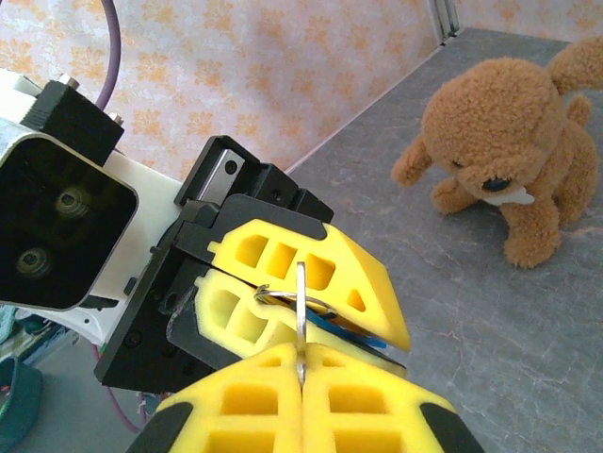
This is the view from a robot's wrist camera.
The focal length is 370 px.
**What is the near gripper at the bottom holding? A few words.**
A thin metal ring

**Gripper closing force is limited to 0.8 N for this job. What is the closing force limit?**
The closing force limit is 0.8 N.

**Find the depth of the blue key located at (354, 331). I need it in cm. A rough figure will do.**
The distance between the lens and the blue key located at (354, 331) is 10 centimeters.

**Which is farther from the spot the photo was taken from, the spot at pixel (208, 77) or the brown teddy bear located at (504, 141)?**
From the camera's viewpoint, the farther of the spot at pixel (208, 77) and the brown teddy bear located at (504, 141) is the spot at pixel (208, 77).

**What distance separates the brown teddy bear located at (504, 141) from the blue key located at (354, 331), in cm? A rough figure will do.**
As the crow flies, the brown teddy bear located at (504, 141) to the blue key located at (354, 331) is 27 centimeters.

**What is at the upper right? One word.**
Plush

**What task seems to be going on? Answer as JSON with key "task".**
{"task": "passing a small ringed item between two grippers"}

